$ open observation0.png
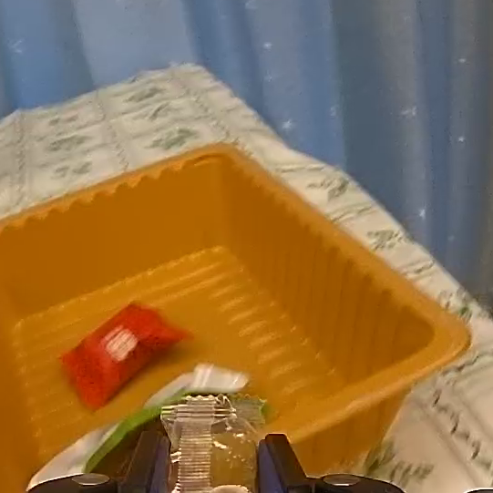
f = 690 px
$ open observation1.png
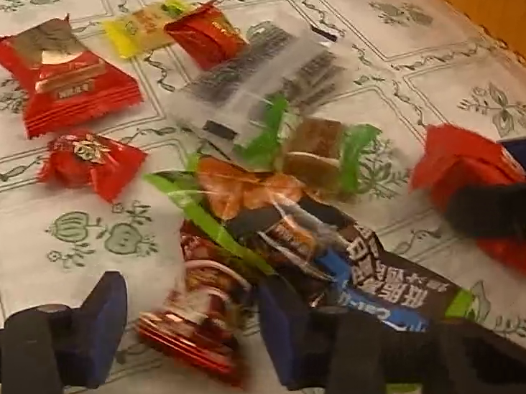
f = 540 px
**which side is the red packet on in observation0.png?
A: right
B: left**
B: left

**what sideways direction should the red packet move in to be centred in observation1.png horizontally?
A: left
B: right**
B: right

